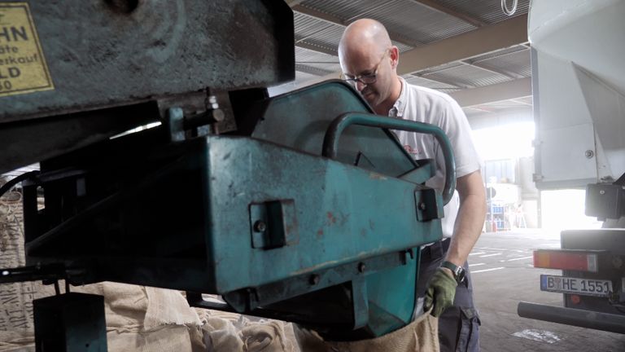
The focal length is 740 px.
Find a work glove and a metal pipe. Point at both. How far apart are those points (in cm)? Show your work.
Work glove: at (439, 292), depth ≈ 223.5 cm
Metal pipe: at (393, 125), depth ≈ 188.7 cm
Offset in the image plane ≈ 51.3 cm
Depth offset = 223.5 - 188.7 = 34.8 cm
Straight-line distance = √(offset in the image plane² + depth offset²) = √(51.3² + 34.8²) = 62.0 cm
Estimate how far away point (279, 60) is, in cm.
181.4
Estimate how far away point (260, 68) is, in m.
1.779
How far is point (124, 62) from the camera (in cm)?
161.1
